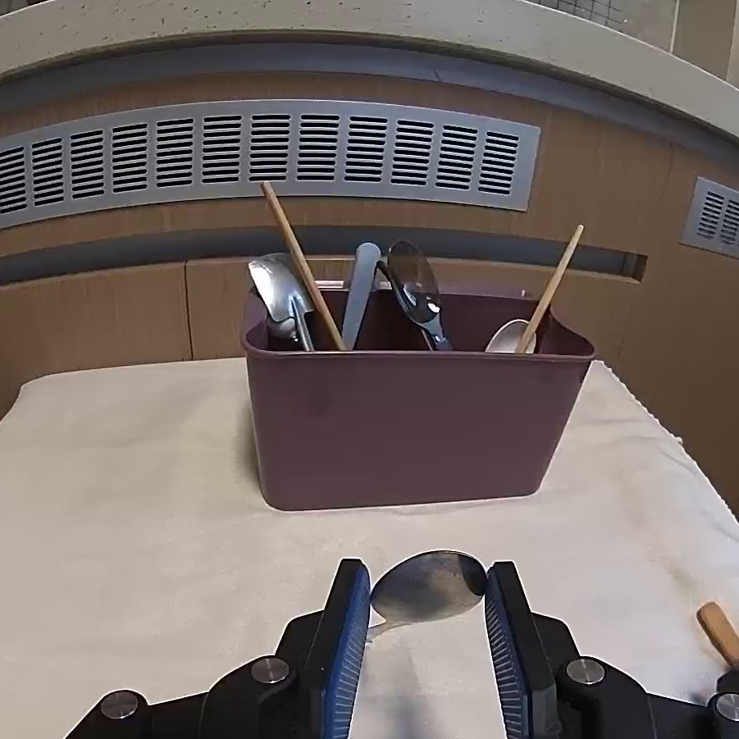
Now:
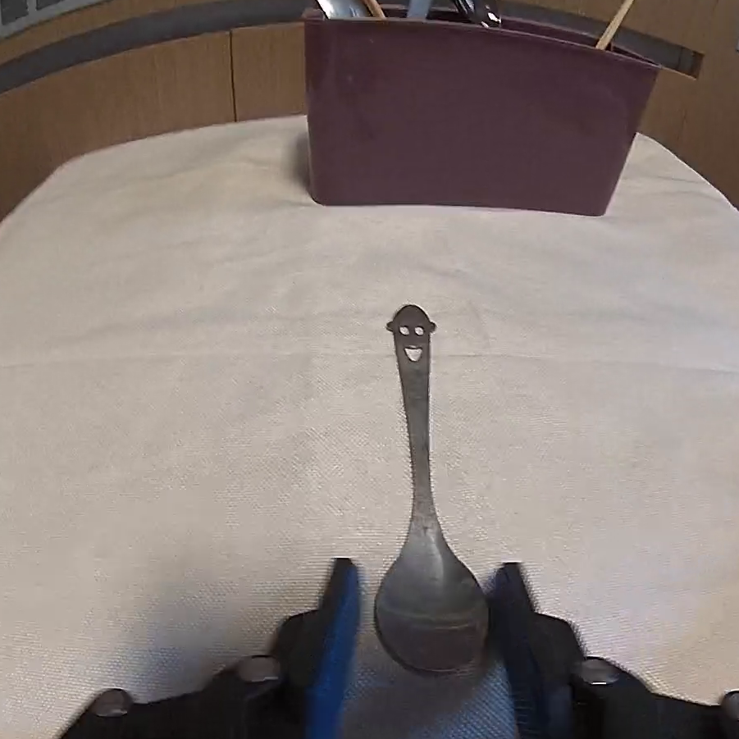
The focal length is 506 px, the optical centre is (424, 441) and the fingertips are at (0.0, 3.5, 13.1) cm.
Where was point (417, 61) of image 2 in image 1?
[355, 391]
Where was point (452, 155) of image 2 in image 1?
[391, 466]
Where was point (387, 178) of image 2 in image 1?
[331, 489]
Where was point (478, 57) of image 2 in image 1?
[414, 377]
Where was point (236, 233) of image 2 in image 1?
[195, 544]
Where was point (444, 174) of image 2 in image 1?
[384, 481]
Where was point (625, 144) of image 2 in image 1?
[559, 426]
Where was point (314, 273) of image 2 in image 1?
[268, 602]
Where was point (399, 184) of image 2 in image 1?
[342, 493]
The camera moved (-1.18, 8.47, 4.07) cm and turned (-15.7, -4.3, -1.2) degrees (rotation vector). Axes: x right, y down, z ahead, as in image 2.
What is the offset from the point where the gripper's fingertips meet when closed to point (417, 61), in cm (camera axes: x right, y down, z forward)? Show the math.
Same point in image 1: (355, 391)
Lens distortion: too large to triangulate
Estimated depth ≈ 18.3 cm
Right of the camera ≈ -0.3 cm
Down from the camera ≈ -17.3 cm
Offset = (right, down, depth) - fingertips = (-0.3, -17.3, 18.3) - (0.0, 3.5, 13.1) = (-0.3, -20.8, 5.2) cm
Between the fingers? no
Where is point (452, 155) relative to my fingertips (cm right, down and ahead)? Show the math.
Same point in image 1: (391, 466)
Lens distortion: too large to triangulate
Estimated depth ≈ 22.8 cm
Right of the camera ≈ 1.4 cm
Down from the camera ≈ -14.6 cm
Offset = (right, down, depth) - fingertips = (1.4, -14.6, 22.8) - (0.0, 3.5, 13.1) = (1.4, -18.1, 9.7) cm
Between the fingers? no
